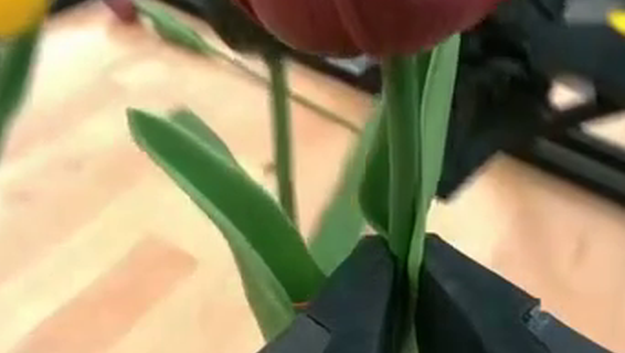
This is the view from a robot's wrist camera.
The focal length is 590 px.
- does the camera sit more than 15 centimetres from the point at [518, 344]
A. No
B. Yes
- A.
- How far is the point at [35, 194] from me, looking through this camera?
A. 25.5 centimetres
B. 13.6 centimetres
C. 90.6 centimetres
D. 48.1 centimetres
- D.
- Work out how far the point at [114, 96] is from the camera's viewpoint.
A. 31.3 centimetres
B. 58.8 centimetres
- B.
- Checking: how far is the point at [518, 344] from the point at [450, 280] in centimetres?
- 1.9 centimetres.
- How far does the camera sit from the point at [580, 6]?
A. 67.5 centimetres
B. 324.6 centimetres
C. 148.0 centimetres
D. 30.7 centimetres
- D.
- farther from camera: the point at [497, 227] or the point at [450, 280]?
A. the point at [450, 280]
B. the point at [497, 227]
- B.
